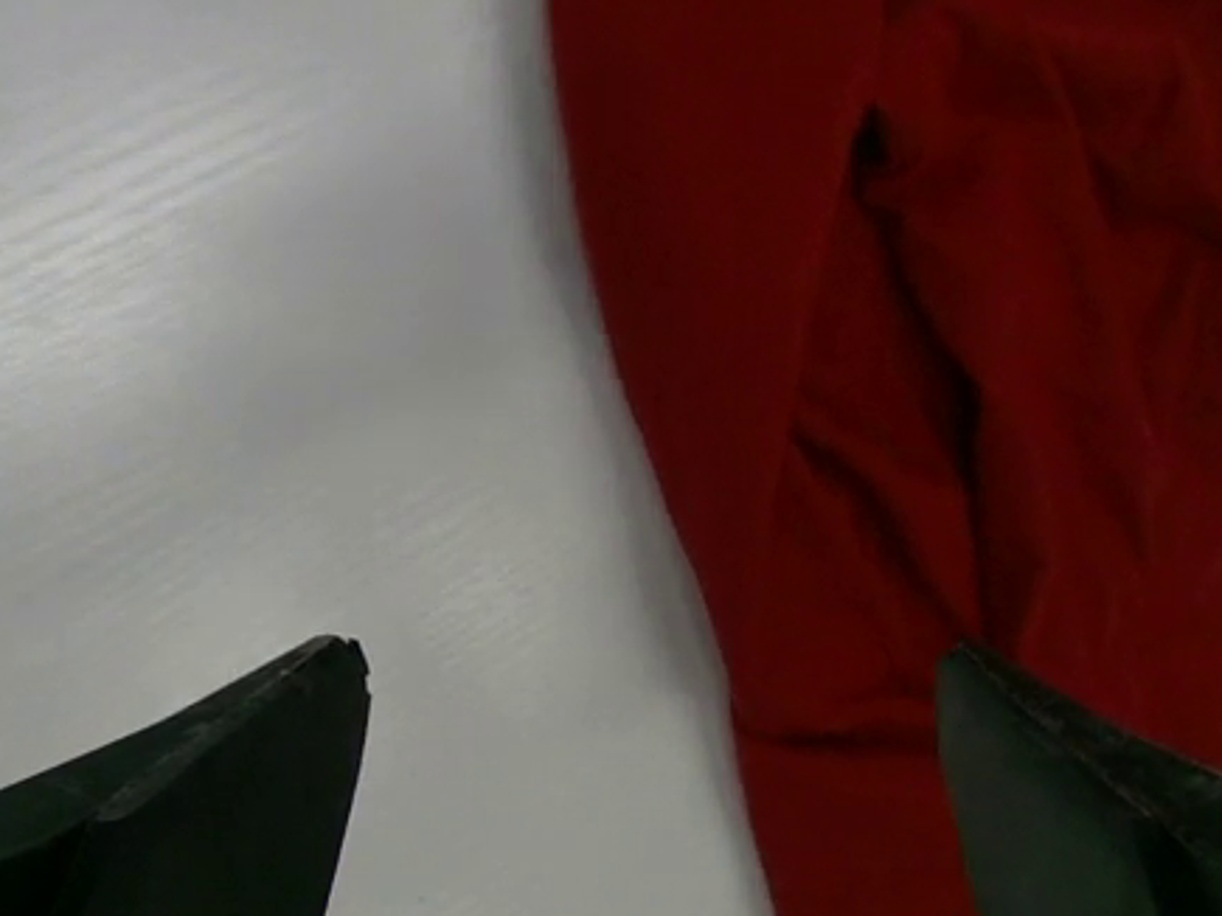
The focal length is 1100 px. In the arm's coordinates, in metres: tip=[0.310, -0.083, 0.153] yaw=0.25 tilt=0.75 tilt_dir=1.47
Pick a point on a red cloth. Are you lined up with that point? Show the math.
Red cloth: pixel (922, 108)
Where the gripper would land if lowered vertically: (512, 496)
Error right in the image: about 0.093 m
Error up in the image: about 0.091 m
Image right, in the arm's axes = (cos(yaw), sin(yaw)) = (cos(0.25), sin(0.25)) = (0.969, 0.247)
Image up, in the arm's axes = (-sin(yaw), cos(yaw)) = (-0.247, 0.969)
Move = error right * image right + error up * image up = 0.093 * (0.969, 0.247) + 0.091 * (-0.247, 0.969) = (0.068, 0.111) m
Target = tip + move = (0.310, -0.083) + (0.068, 0.111) = (0.378, 0.028) m
Distance to move = sqrt(0.068^2 + 0.111^2) = 0.130 m
Lined up (within 0.02 m)? 0.130 >= 0.02, so no
